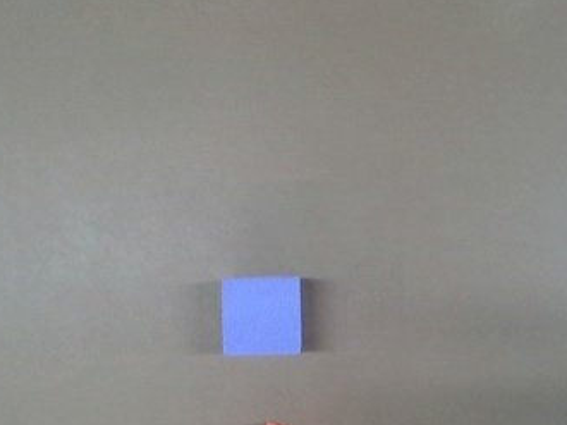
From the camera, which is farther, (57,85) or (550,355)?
(57,85)

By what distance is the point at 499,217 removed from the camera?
1.874 feet

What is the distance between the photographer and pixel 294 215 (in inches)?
22.83

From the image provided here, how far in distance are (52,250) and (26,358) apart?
0.099 metres

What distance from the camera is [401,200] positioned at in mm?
577

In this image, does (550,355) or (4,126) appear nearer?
(550,355)

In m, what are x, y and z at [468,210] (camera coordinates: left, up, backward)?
(-0.158, 0.001, -0.573)

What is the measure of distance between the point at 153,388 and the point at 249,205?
0.590ft

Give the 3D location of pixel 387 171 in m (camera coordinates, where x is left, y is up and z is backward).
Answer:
(-0.090, 0.034, -0.580)

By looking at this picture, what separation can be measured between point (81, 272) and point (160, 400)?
0.432 feet

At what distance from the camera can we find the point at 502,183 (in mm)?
574

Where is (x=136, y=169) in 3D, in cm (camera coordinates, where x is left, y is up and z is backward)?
(12.9, 3.7, -59.1)

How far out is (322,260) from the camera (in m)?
0.575

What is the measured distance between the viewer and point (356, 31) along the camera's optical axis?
59.3 centimetres

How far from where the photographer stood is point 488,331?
0.562 metres

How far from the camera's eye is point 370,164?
22.88 inches

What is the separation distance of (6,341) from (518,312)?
0.448 meters

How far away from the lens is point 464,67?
58.5cm

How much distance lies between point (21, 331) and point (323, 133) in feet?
1.043

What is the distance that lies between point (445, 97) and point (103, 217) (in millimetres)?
315
